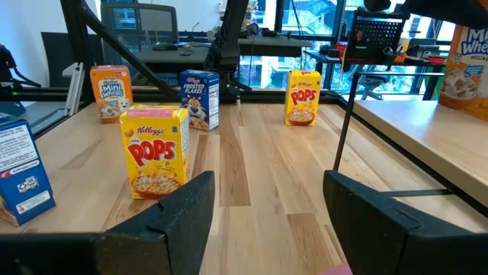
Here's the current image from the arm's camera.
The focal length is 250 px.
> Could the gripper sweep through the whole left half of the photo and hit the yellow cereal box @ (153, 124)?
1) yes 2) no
1) yes
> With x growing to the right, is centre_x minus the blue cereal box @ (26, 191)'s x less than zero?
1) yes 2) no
2) no
